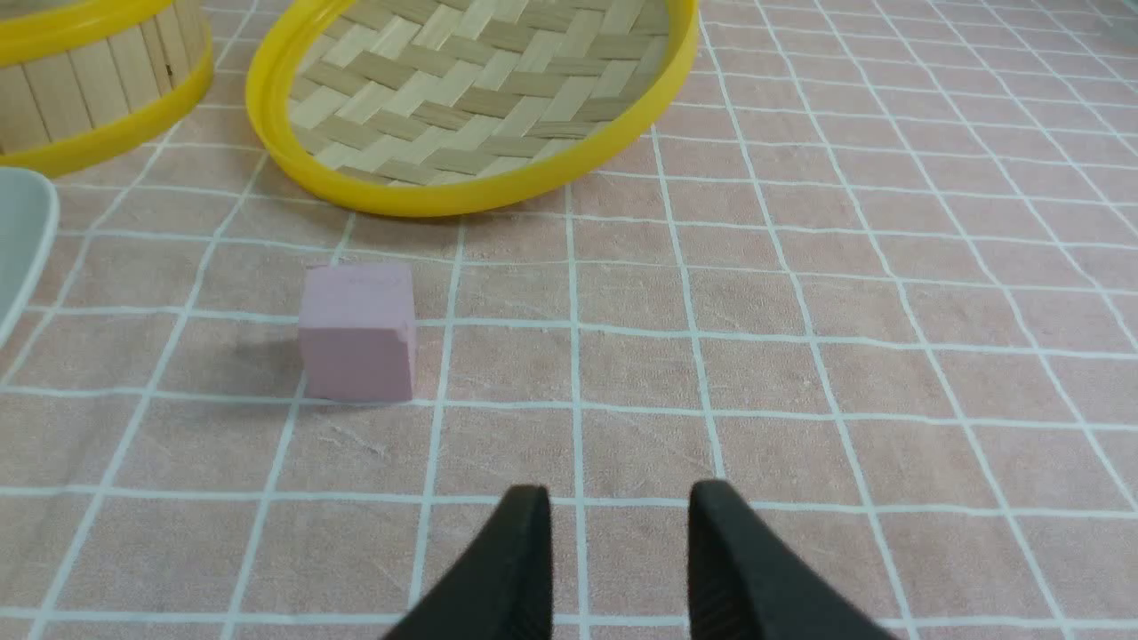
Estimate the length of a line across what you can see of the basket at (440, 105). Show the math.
Actual size ≈ 20.4 cm
Edge pixels: (249, 108), (664, 108)
Apparent size = 664 - 249 = 415 px
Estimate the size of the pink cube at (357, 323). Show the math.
Actual size ≈ 4.8 cm
Edge pixels: (357, 264), (357, 401)
Apparent size = 401 - 264 = 137 px
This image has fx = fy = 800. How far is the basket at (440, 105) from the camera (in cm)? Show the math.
Distance from the camera = focal length * actual size / apparent size = 800 * 20.4 / 415 = 39.3 cm
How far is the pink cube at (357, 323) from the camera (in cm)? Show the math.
Distance from the camera = focal length * actual size / apparent size = 800 * 4.8 / 137 = 28.0 cm
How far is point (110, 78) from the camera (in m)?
0.364
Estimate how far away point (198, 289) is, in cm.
31.7
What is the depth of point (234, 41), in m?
0.481
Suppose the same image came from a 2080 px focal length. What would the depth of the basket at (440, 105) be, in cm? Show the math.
Distance from the camera = focal length * actual size / apparent size = 2080 * 20.4 / 415 = 102.2 cm
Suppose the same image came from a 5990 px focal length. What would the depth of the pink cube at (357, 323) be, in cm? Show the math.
Distance from the camera = focal length * actual size / apparent size = 5990 * 4.8 / 137 = 209.9 cm
